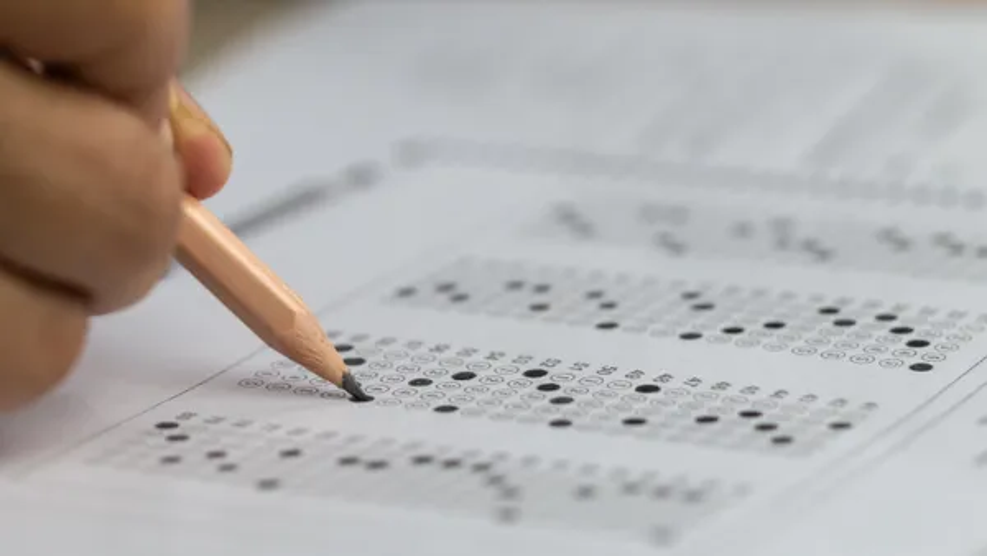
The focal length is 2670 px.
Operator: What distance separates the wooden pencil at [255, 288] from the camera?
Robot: Approximately 353 millimetres
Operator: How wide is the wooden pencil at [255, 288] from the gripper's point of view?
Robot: Approximately 7 millimetres
